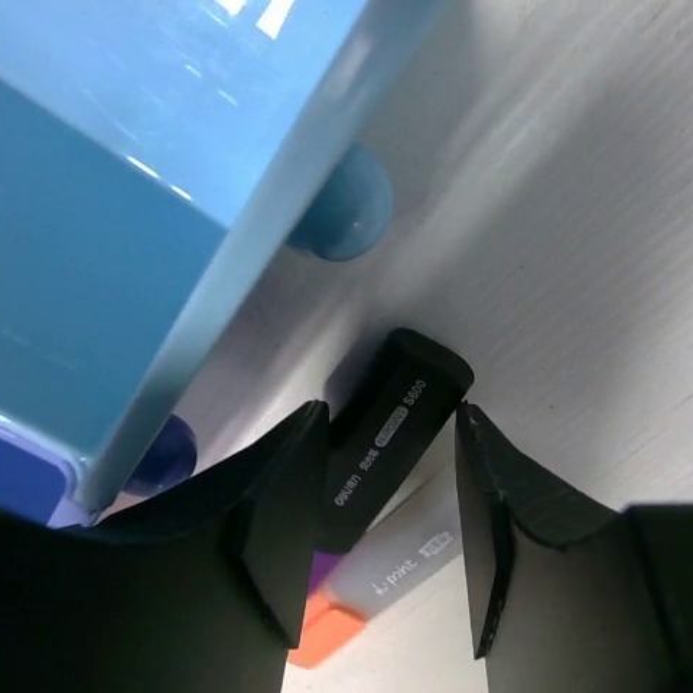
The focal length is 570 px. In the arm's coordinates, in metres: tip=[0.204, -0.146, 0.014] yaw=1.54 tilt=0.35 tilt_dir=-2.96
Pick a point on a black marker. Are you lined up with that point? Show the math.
Black marker: pixel (413, 386)
Going straight down, the gripper lands at: (390, 415)
Offset right in the image ≈ 0.007 m
Offset up in the image ≈ 0.014 m
Image right, in the arm's axes = (cos(yaw), sin(yaw)) = (cos(1.54), sin(1.54)) = (0.031, 1.000)
Image up, in the arm's axes = (-sin(yaw), cos(yaw)) = (-1.000, 0.031)
Move = offset right × image right + offset up × image up = 0.007 × (0.031, 1.000) + 0.014 × (-1.000, 0.031) = (-0.014, 0.007) m
New position = tip + move = (0.204, -0.146) + (-0.014, 0.007) = (0.190, -0.139) m
Length of the move = √((-0.014)² + 0.007²) = 0.016 m
Lined up (within 0.02 m)? 0.016 < 0.02, so yes
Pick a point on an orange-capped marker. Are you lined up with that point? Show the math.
Orange-capped marker: pixel (393, 576)
Going straight down, the gripper lands at: (390, 415)
Offset right in the image ≈ 0.000 m
Offset up in the image ≈ -0.061 m
Image right, in the arm's axes = (cos(yaw), sin(yaw)) = (cos(1.54), sin(1.54)) = (0.031, 1.000)
Image up, in the arm's axes = (-sin(yaw), cos(yaw)) = (-1.000, 0.031)
Move = offset right × image right + offset up × image up = 0.000 × (0.031, 1.000) + (-0.061) × (-1.000, 0.031) = (0.061, -0.002) m
New position = tip + move = (0.204, -0.146) + (0.061, -0.002) = (0.265, -0.148) m
Length of the move = √(0.061² + (-0.002)²) = 0.061 m
Lined up (within 0.02 m)? 0.061 ≥ 0.02, so no
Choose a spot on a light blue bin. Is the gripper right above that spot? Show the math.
Light blue bin: pixel (119, 218)
Going straight down, the gripper lands at: (390, 415)
Offset right in the image ≈ -0.049 m
Offset up in the image ≈ 0.058 m
Image right, in the arm's axes = (cos(yaw), sin(yaw)) = (cos(1.54), sin(1.54)) = (0.031, 1.000)
Image up, in the arm's axes = (-sin(yaw), cos(yaw)) = (-1.000, 0.031)
Move = offset right × image right + offset up × image up = -0.049 × (0.031, 1.000) + 0.058 × (-1.000, 0.031) = (-0.060, -0.047) m
New position = tip + move = (0.204, -0.146) + (-0.060, -0.047) = (0.144, -0.193) m
Length of the move = √((-0.060)² + (-0.047)²) = 0.076 m
Lined up (within 0.02 m)? 0.076 ≥ 0.02, so no
